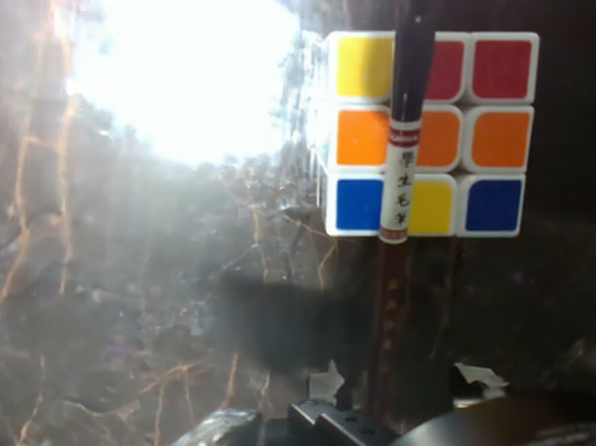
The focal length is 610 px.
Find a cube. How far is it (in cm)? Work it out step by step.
Position in the image: (490, 192)
Edge pixels: (459, 204), (522, 206)
Size in the image = √((522 − 459)² + (206 − 204)²) = 63 px
Real size ≈ 1.7 cm
Distance = focal length × real size ÷ size in the image = 610 × 1.7 ÷ 63 = 16.5 cm
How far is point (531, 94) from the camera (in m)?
0.164
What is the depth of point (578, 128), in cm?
22.2
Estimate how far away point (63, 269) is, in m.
0.233
